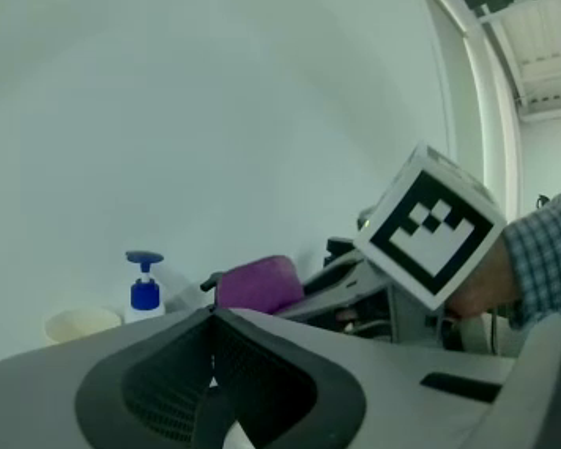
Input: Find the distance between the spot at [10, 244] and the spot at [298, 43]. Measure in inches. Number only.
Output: 20.7
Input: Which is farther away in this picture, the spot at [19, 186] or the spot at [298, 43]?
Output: spot at [298, 43]
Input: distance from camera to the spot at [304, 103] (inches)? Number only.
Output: 14.5
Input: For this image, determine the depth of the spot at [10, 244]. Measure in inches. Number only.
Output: 6.2
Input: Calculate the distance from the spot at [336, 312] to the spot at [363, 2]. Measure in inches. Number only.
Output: 27.1
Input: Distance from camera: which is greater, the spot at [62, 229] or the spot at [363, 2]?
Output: spot at [363, 2]
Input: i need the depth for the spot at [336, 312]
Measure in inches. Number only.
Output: 7.1
